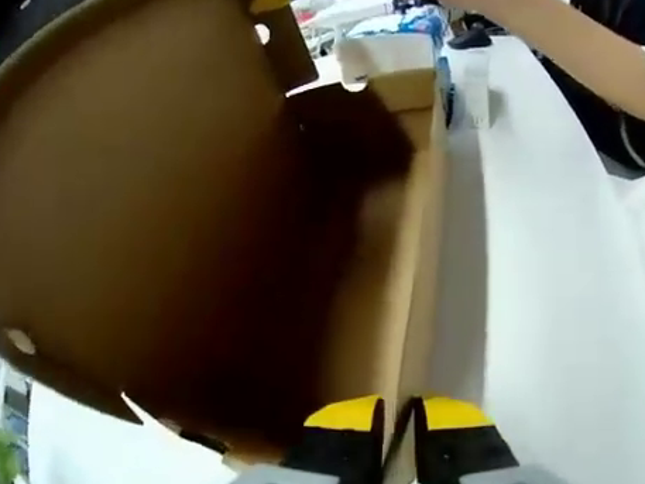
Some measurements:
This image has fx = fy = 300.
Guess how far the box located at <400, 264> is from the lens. About 0.204 m
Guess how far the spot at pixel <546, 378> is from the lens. About 0.123 m
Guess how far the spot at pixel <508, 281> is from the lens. About 0.171 m
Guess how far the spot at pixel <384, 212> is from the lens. About 0.240 m
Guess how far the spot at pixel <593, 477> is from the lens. About 0.070 m
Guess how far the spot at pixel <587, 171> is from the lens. About 0.193 m
